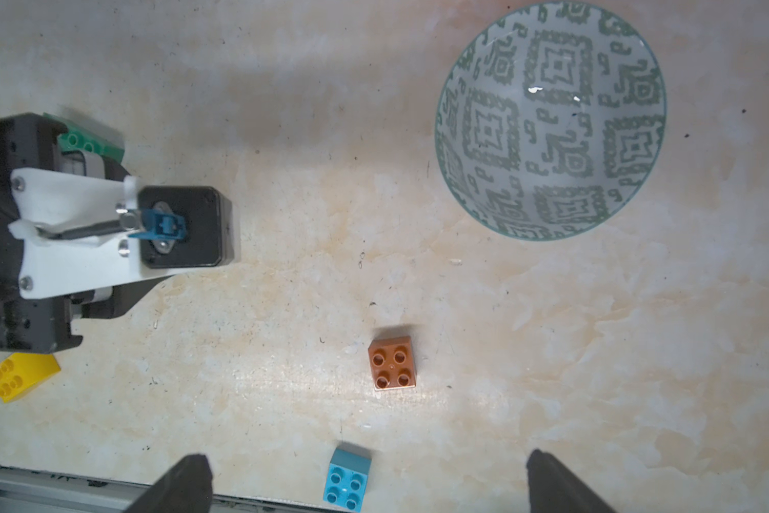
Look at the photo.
For a person standing opposite the camera and facing it, which side of the yellow lego brick @ column 22, row 371 is the blue brick @ column 347, row 467 on from their point of view, right or left?
left
Would the patterned bowl @ column 552, row 103 take up less room on the table than the blue brick @ column 347, row 467?
no
After a horizontal mirror of the image, is the yellow lego brick @ column 22, row 371 found to the right or left of the blue brick @ column 347, row 467?
right
